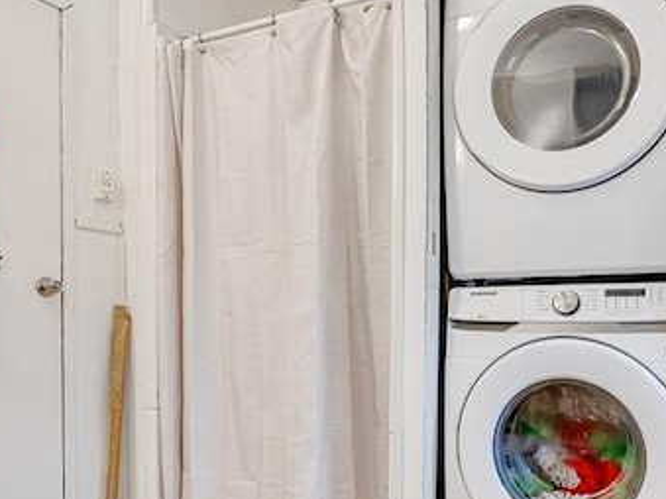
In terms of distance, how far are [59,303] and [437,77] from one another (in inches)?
55.6

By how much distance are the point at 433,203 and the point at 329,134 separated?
0.38 meters

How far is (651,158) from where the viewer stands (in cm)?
138

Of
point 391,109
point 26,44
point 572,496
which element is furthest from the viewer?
point 26,44

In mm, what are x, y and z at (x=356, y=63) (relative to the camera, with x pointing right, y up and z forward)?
(76, 541, 1805)

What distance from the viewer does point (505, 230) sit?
1.55m

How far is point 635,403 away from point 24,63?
203 centimetres

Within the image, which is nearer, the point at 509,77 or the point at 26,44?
the point at 509,77

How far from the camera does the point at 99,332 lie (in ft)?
7.17

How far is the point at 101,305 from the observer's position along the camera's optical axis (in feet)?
7.22

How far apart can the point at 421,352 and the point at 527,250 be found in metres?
0.38

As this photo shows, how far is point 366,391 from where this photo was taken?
71.1 inches

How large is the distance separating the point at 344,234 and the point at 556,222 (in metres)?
0.62

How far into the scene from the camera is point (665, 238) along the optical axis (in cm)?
137

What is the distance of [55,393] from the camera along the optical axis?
2.04 metres

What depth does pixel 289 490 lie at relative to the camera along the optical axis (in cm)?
169

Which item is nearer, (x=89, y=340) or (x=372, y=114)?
(x=372, y=114)

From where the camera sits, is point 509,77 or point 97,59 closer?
point 509,77

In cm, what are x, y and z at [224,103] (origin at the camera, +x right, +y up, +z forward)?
(-34, 46, 200)

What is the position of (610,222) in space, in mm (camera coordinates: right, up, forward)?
(681, 65, 1425)

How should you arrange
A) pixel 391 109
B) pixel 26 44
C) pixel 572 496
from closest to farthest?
pixel 572 496 < pixel 391 109 < pixel 26 44

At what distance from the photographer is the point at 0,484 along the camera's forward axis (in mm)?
1875

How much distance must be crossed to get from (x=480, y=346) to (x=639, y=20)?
87 centimetres
